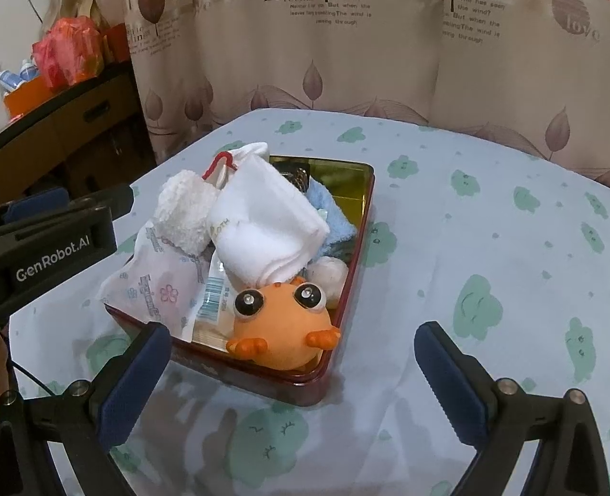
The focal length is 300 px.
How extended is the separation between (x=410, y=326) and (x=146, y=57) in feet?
2.504

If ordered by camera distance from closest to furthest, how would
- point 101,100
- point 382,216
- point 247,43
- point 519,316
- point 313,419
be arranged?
point 313,419, point 519,316, point 382,216, point 247,43, point 101,100

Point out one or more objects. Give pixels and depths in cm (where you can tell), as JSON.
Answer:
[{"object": "orange toy", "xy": [279, 326], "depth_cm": 13.3}, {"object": "tin tray", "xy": [357, 220]}, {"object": "bedsheet", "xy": [509, 249], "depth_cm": 26.1}, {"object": "folded white cloth", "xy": [265, 225], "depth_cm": 18.4}, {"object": "blue cloth", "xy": [332, 214]}, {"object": "fluffy white roll", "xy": [183, 211], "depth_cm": 21.3}]

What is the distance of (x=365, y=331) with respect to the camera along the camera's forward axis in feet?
0.701

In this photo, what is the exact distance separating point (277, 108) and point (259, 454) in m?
0.644

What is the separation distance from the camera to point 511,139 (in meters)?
0.416

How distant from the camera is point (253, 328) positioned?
134mm

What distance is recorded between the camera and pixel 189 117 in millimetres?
749

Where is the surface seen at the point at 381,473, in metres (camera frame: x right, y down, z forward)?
(0.047, 0.135, 0.134)

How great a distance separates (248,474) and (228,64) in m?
0.717

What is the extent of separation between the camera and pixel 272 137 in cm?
49.6

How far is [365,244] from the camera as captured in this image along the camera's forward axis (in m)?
0.283

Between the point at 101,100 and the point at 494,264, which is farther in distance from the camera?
the point at 101,100

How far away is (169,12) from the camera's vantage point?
501 millimetres

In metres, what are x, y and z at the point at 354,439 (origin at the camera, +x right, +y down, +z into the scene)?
(0.032, 0.119, 0.153)

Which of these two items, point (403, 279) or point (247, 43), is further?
point (247, 43)

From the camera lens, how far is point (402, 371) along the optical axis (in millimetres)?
186

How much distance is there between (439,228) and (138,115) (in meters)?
0.924
